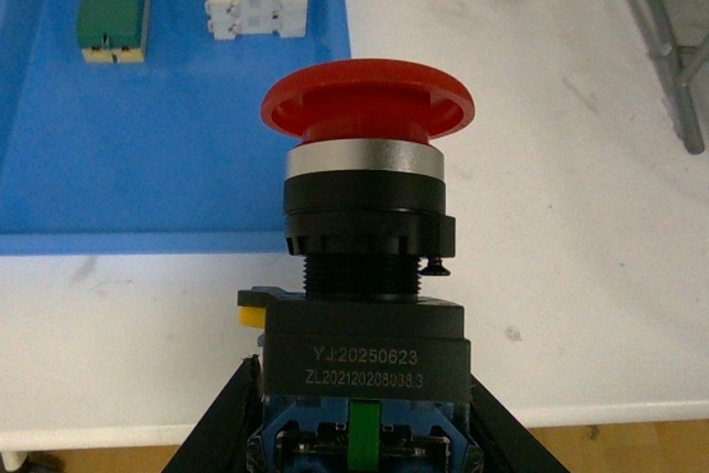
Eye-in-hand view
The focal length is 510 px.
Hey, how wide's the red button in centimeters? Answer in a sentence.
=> That'd be about 1.1 cm.
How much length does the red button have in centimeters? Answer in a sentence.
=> It's 3.2 cm long.
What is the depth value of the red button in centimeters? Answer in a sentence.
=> I'd say 7.7 cm.
